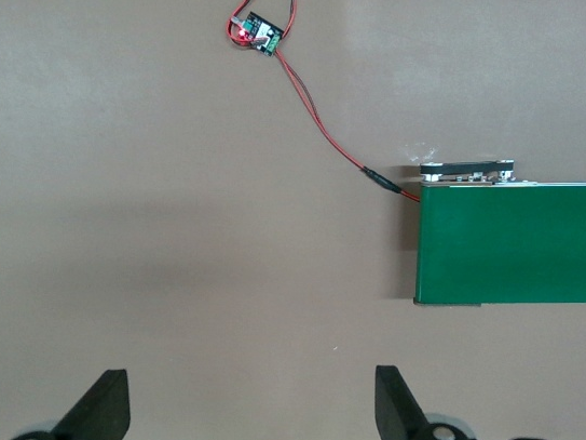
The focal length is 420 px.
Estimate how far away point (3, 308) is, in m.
0.628
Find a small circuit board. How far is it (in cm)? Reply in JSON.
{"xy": [261, 30], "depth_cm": 51.9}
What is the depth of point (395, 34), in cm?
52.2
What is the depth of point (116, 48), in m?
0.539
